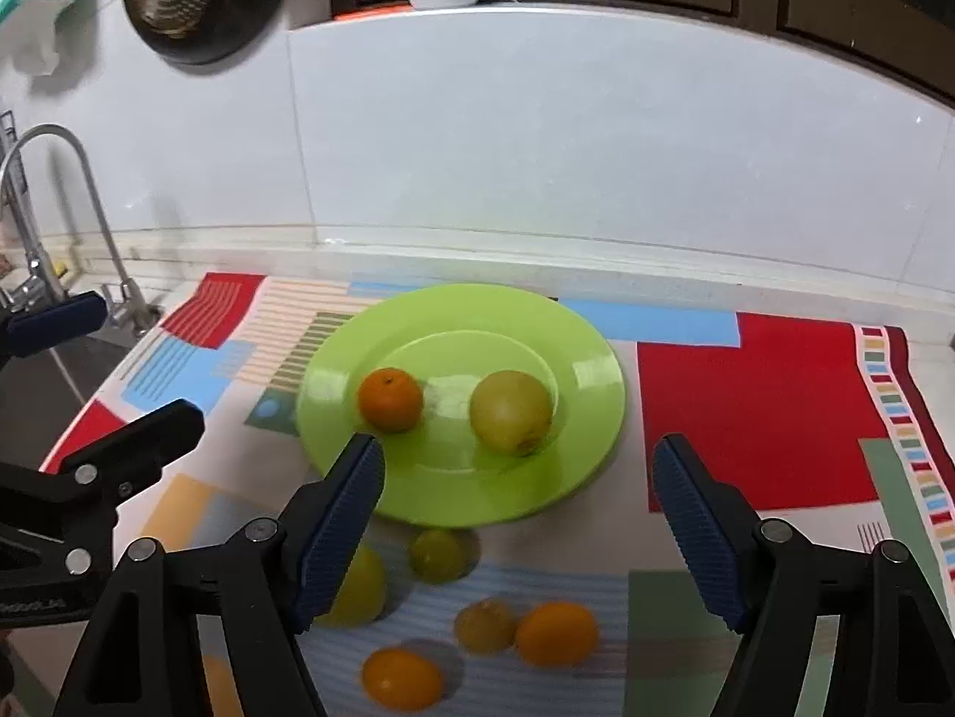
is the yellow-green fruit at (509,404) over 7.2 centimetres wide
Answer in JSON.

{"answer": false}

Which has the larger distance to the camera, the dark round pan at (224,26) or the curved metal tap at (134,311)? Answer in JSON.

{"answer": "curved metal tap"}

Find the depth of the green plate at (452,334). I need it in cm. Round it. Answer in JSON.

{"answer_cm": 35}

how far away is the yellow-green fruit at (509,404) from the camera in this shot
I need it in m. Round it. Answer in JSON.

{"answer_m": 0.24}

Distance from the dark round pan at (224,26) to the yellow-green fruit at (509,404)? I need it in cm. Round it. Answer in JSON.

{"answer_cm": 37}

